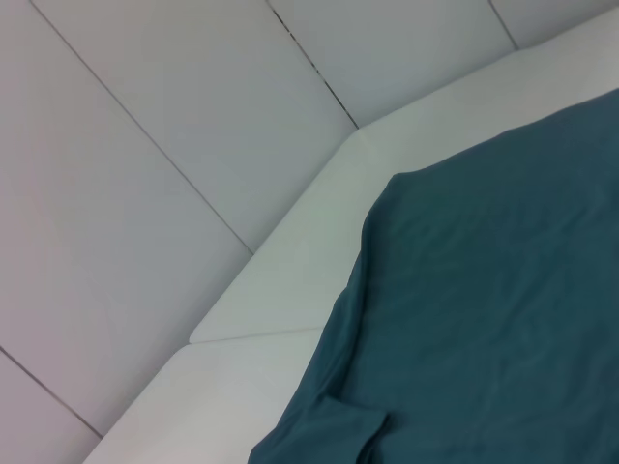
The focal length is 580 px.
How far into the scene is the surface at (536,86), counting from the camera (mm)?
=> 797
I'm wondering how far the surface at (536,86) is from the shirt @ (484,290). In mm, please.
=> 407
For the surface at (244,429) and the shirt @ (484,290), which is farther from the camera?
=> surface at (244,429)
